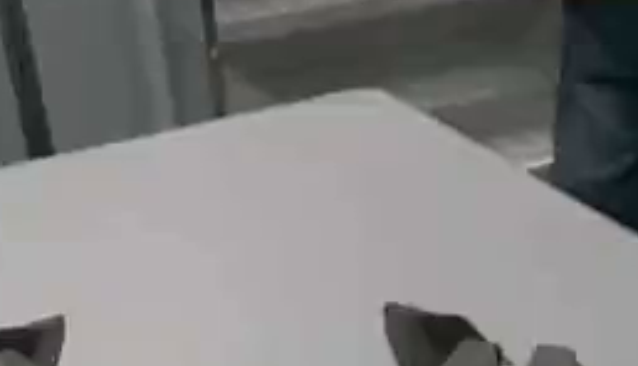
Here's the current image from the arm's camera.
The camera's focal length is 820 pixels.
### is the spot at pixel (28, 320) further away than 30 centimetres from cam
Yes.

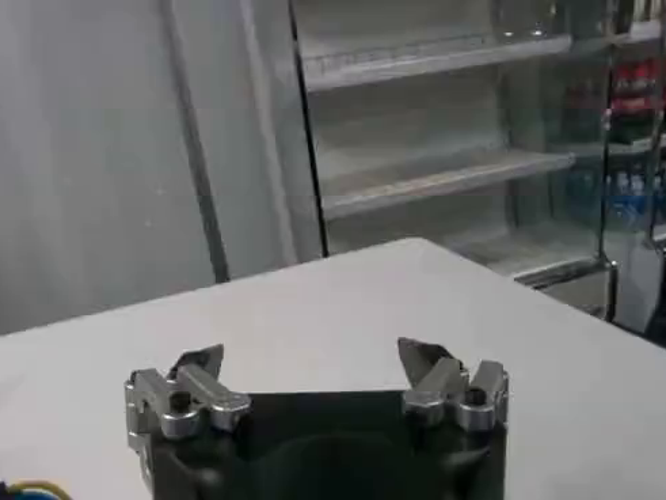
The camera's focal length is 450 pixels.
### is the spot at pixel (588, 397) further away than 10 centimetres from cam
Yes.

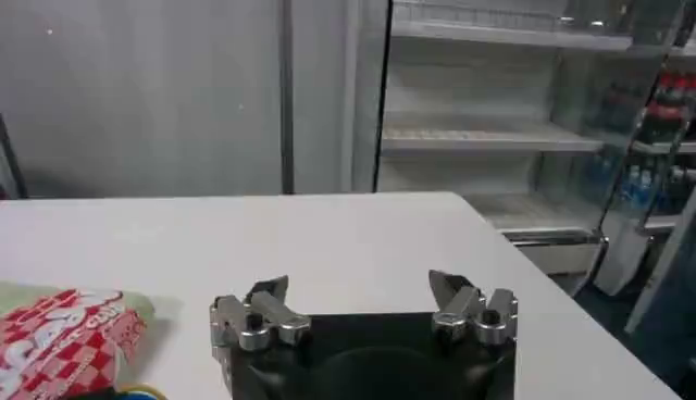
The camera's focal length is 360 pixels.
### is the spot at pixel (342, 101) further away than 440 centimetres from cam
No.

